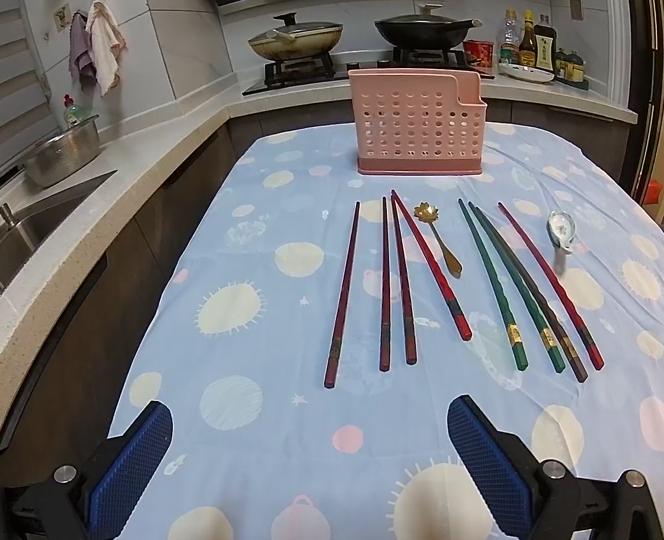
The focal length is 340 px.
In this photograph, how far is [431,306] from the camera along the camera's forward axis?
0.882ft

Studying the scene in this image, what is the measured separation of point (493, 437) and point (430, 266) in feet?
0.761

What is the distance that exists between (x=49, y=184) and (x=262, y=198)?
0.687 metres

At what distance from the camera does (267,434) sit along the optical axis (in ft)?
0.649

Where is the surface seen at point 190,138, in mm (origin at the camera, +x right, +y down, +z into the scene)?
(-287, -280, 622)

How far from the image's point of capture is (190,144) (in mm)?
624

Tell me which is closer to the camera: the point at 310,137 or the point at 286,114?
the point at 310,137

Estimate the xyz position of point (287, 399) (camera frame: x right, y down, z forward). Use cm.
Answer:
(-3.0, 8.8, 21.9)

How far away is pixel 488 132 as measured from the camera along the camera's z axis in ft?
1.905

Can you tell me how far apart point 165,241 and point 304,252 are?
0.345 m

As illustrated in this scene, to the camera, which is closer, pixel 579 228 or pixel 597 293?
pixel 597 293

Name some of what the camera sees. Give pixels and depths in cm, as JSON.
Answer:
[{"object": "cloth", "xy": [251, 438], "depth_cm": 19.7}, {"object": "pink holder", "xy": [415, 126], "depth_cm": 41.2}, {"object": "gold spoon", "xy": [438, 235], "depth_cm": 34.2}, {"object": "brighter red chopstick", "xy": [434, 267], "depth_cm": 30.1}]

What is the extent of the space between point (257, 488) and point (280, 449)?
0.030 meters

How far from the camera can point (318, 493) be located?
16.5 centimetres

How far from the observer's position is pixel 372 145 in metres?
0.440

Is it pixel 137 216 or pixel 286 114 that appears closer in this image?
pixel 137 216

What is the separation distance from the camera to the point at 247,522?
0.500 ft

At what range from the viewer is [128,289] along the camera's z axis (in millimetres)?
437
